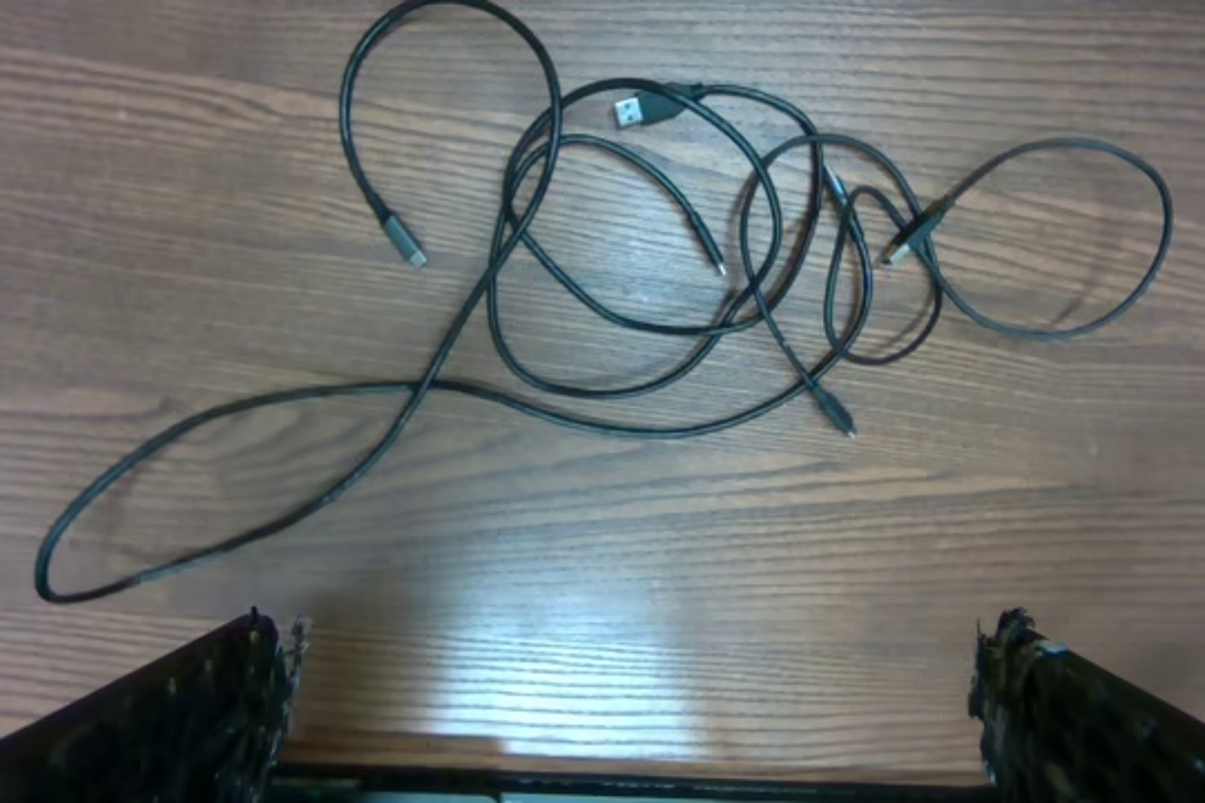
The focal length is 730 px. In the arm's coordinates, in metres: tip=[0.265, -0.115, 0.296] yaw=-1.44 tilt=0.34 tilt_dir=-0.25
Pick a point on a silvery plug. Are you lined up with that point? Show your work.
Silvery plug: at (634, 105)
Where the gripper would land: (568, 386)
Offset right in the picture ≈ 0.034 m
Offset up in the picture ≈ 0.145 m
Picture right, in the arm's axes = (cos(yaw), sin(yaw)) = (cos(-1.44), sin(-1.44)) = (0.130, -0.991)
Picture up, in the arm's axes = (-sin(yaw), cos(yaw)) = (0.991, 0.130)
Move = offset right · picture right + offset up · picture up = 0.034 · (0.130, -0.991) + 0.145 · (0.991, 0.130) = (0.148, -0.015) m
New position = tip + move = (0.265, -0.115) + (0.148, -0.015) = (0.413, -0.130) m
Distance to move = √(0.148² + (-0.015)²) = 0.149 m
Lined up (within 0.02 m)? 0.149 ≥ 0.02, so no
